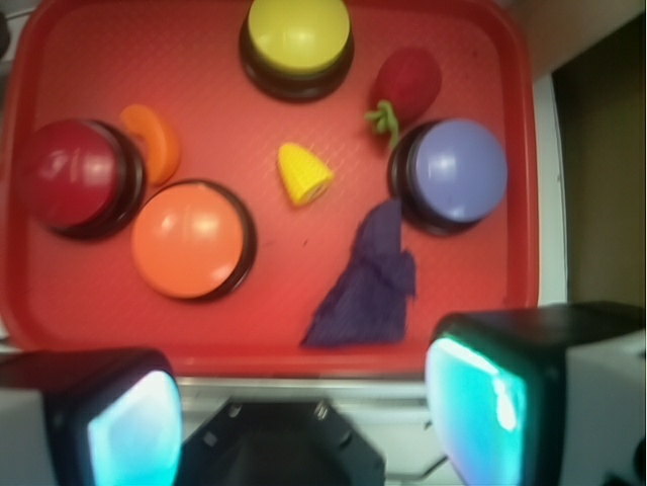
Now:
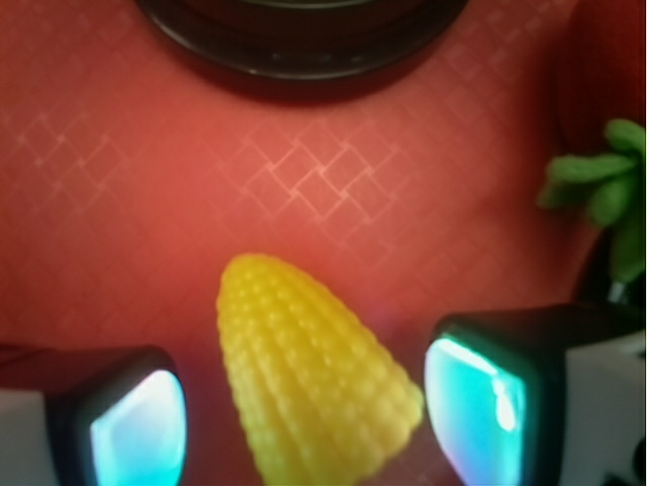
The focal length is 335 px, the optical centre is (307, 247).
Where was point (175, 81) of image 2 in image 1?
[257, 97]
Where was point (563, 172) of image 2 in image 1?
[366, 117]
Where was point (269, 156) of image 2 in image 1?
[288, 120]
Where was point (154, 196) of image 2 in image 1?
[252, 132]
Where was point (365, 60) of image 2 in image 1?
[316, 91]
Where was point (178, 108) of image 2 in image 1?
[258, 105]
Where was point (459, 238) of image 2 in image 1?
[348, 144]
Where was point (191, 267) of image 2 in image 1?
[264, 154]
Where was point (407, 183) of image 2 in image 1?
[331, 128]
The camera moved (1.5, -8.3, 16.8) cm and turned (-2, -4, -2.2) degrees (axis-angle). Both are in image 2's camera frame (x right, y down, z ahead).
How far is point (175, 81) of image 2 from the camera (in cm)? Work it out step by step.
In image 1: (257, 97)
Lens distortion: small
Corrected for the turn = (257, 97) rotated by (2, 4, 2.2) degrees = (286, 83)
Shift in x = 286 - 175 = 111 px
Pixels from centre = 286 - 307 = -21 px
Depth = (focal length * move right - pixels from centre * move ahead) / shift = (335 * 1.5 - (-21) * 16.8) / 111 = (502.5 - (-352.8)) / 111 = 855.3 / 111 = 7.7 cm
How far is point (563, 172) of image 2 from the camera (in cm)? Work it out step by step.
In image 1: (366, 117)
Lens distortion: too large to triangulate
Estimated depth ~ 5.5 cm
